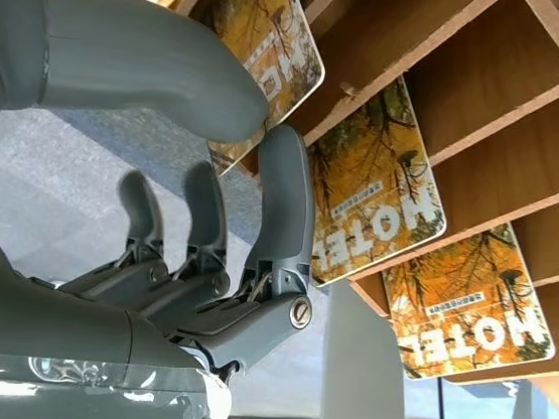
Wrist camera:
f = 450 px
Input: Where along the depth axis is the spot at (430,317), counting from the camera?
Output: 0.157 meters
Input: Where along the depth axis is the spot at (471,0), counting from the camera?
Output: 0.096 meters
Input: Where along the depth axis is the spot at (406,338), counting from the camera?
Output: 0.164 meters
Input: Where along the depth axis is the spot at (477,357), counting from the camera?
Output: 0.142 meters
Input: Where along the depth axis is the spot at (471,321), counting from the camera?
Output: 0.145 meters
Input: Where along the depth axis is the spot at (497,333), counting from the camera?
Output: 0.138 meters
